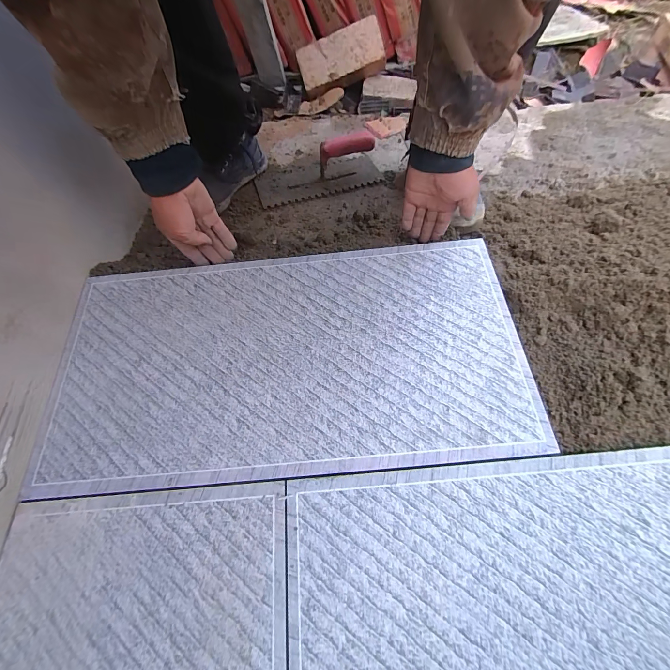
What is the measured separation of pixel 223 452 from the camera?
35.0cm

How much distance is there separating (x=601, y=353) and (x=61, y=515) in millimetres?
648

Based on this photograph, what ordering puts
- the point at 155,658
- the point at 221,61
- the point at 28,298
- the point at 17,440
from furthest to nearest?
1. the point at 221,61
2. the point at 28,298
3. the point at 17,440
4. the point at 155,658

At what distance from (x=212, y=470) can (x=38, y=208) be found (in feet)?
1.315

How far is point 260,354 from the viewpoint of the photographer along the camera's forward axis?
1.308ft

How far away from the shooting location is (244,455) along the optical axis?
1.143 feet

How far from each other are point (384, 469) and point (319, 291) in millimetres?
241

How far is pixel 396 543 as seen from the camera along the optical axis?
1.002ft

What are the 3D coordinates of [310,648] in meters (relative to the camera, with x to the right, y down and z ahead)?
(-0.022, 0.281, 0.276)

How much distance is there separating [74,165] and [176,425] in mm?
400

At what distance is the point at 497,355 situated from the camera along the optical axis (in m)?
0.380

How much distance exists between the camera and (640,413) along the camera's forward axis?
36.9 cm

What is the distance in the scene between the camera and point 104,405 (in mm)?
380

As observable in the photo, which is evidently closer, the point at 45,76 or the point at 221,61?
the point at 45,76

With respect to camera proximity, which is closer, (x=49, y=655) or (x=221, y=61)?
(x=49, y=655)

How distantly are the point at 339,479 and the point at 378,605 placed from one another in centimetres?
11.2

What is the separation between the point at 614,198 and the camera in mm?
607

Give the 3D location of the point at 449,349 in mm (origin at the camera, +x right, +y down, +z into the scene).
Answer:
(143, 18, 387)

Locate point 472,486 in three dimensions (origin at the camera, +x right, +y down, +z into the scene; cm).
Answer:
(14.4, 15.9, 32.3)

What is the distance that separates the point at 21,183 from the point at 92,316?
0.573 feet

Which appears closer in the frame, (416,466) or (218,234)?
(416,466)

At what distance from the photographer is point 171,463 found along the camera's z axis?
34.8 centimetres

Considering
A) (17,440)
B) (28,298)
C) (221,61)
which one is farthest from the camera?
(221,61)
